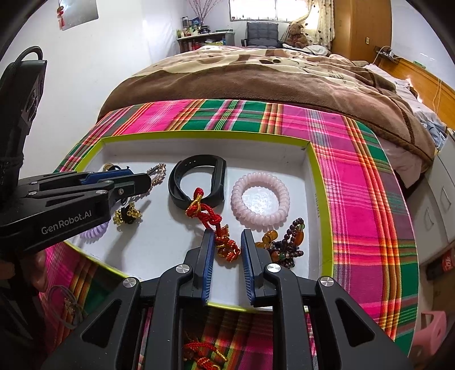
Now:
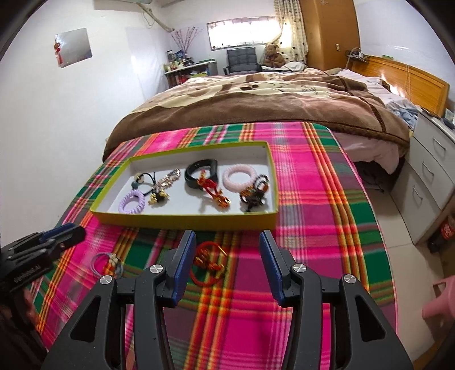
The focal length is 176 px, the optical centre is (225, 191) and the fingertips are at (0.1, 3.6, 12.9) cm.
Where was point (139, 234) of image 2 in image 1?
[98, 272]
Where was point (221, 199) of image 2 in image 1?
[225, 247]
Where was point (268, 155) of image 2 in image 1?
[309, 163]
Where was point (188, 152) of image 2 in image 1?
[183, 139]
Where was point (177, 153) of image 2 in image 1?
[167, 138]
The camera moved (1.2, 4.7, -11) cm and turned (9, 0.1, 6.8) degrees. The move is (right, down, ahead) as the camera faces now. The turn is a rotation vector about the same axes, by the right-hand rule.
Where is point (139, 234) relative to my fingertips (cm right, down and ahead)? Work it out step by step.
Same point in image 1: (98, 272)
Lens distortion: too large to triangulate
Depth ~ 21.5 cm
Right of the camera ~ -11.8 cm
Down from the camera ~ 5.9 cm
Offset = (right, down, depth) - fingertips = (-11.8, 5.9, 21.5) - (0.1, 3.6, 12.9) = (-11.9, 2.3, 8.6) cm
Between the fingers? no
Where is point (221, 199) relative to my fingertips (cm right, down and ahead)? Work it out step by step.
Same point in image 1: (225, 247)
Lens distortion: small
Without the rotation = (225, 247) rotated by (-9, -0.1, -6.8) degrees = (233, 279)
Parallax in y = 279 - 199 = 80 px
Pixels from centre = 279 - 191 = 88 px
Depth = (focal length * move down - pixels from centre * move ahead) / parallax = (176 * 4.7 - 88 * (-11)) / 80 = (827.2 - (-968)) / 80 = 1795.2 / 80 = 22.4 cm
Right of the camera = (x - centre x) * depth / focal length = (221 - 225) * 22.4 / 176 = -0.5 cm
Down from the camera = (y - centre y) * depth / focal length = (199 - 191) * 22.4 / 176 = 1.0 cm
Offset = (right, down, depth) - fingertips = (-0.5, 1.0, 22.4) - (0.1, 3.6, 12.9) = (-0.6, -2.6, 9.5) cm
Between the fingers? no
